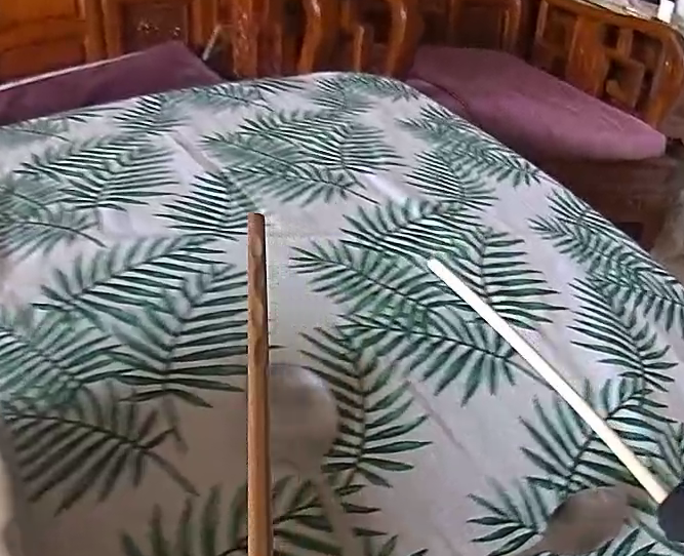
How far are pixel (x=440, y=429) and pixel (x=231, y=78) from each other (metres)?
It's about 0.935 metres.
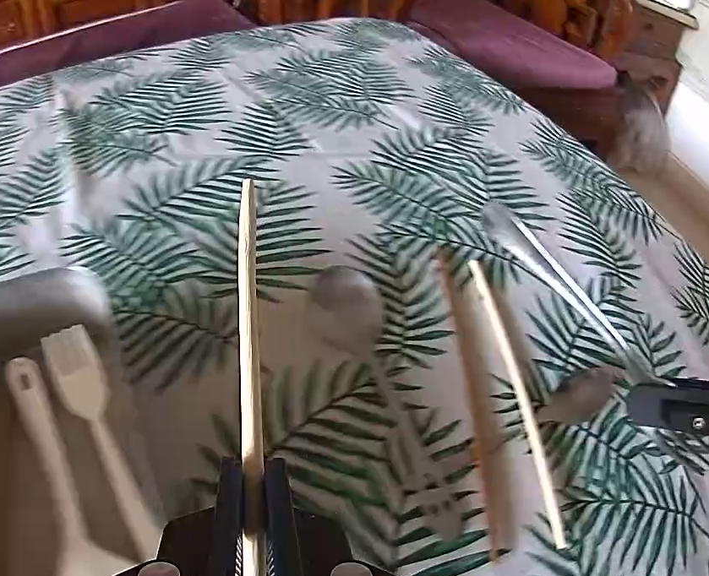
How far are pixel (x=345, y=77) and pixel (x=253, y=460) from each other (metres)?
It's about 0.506 metres.
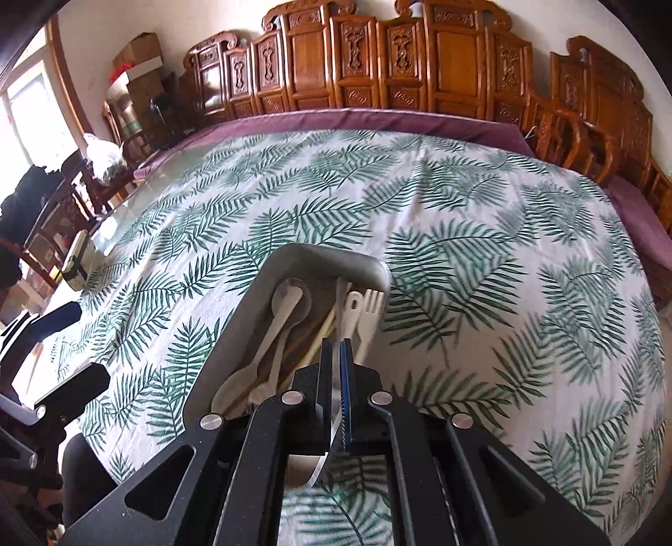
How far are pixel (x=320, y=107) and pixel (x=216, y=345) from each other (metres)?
It's about 1.292 metres.
